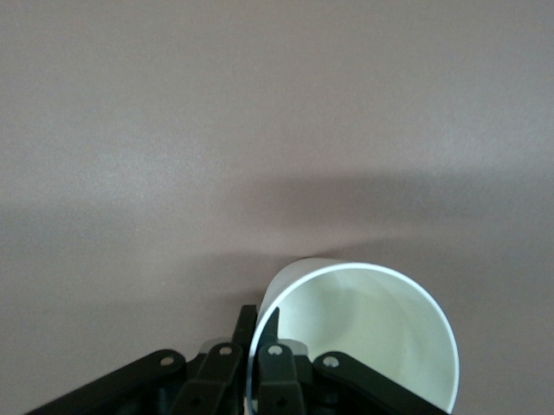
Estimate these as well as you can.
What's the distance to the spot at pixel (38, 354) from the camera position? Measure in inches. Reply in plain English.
The spot at pixel (38, 354) lies at roughly 8.0 inches from the camera.
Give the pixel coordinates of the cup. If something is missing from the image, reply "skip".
(363, 337)
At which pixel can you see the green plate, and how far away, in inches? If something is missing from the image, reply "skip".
skip
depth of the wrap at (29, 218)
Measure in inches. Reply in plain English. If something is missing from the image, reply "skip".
skip
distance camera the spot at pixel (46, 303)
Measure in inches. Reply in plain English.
Judging by eye, the spot at pixel (46, 303) is 7.9 inches from the camera.
